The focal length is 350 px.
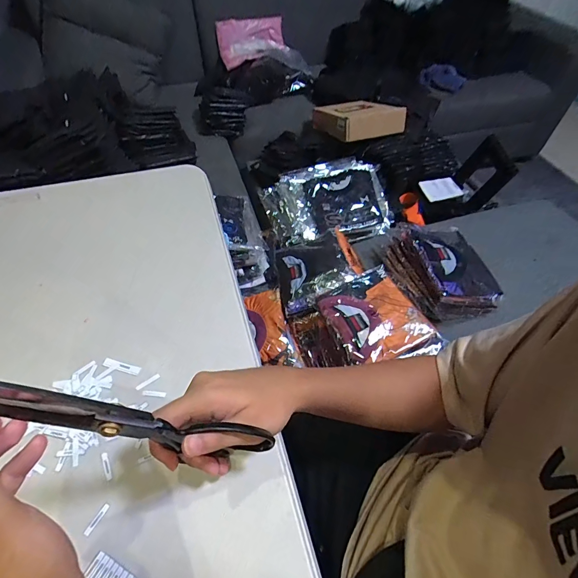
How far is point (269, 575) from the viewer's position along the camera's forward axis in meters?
0.299

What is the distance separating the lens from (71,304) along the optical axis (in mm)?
459

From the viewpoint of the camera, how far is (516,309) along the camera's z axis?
898 mm

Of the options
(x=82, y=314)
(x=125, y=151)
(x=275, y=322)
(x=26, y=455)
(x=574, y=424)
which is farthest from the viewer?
(x=125, y=151)

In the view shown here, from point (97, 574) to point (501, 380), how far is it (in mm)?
424

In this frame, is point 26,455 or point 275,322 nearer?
point 26,455

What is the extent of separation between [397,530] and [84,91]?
3.874ft

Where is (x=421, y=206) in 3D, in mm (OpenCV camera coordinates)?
(442, -276, 1179)

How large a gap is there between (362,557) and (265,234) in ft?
2.484

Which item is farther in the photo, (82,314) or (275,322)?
(275,322)

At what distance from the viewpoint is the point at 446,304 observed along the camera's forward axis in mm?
782

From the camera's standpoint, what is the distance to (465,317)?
2.742ft

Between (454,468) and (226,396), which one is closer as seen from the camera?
(226,396)

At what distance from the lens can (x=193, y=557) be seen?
305 millimetres

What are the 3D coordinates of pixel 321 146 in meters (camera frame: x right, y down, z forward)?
(0.117, -0.520, 1.289)

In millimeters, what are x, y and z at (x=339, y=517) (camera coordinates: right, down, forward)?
(64, 289, 446)

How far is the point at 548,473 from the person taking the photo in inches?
11.71

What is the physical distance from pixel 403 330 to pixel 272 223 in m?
0.484

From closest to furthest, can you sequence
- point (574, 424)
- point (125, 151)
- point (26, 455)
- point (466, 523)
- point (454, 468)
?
1. point (26, 455)
2. point (574, 424)
3. point (466, 523)
4. point (454, 468)
5. point (125, 151)

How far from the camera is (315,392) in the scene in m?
0.357

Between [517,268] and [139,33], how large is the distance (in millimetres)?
1584

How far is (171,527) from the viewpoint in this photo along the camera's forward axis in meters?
0.317

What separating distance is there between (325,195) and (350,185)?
0.274 feet
